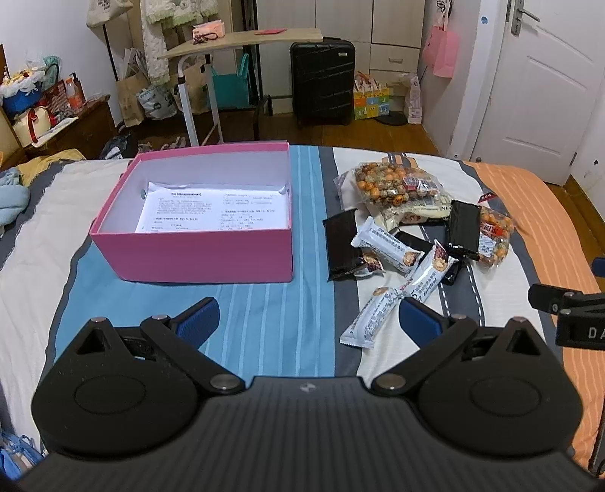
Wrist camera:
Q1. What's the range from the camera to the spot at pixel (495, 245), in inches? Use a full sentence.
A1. The spot at pixel (495, 245) lies at roughly 15.3 in from the camera.

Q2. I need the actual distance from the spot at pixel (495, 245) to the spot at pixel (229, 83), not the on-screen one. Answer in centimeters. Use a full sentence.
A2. The direct distance between the spot at pixel (495, 245) and the spot at pixel (229, 83) works out to 143.6 cm.

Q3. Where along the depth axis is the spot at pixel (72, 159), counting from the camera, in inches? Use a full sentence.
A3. From the lens, the spot at pixel (72, 159) is about 29.4 in away.

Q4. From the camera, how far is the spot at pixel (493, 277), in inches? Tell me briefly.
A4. The spot at pixel (493, 277) sits 14.6 in from the camera.

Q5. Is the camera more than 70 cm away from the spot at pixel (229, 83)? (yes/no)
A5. Yes

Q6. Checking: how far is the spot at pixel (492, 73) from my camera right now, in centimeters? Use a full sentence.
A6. The estimated depth of the spot at pixel (492, 73) from the camera is 95.0 cm.

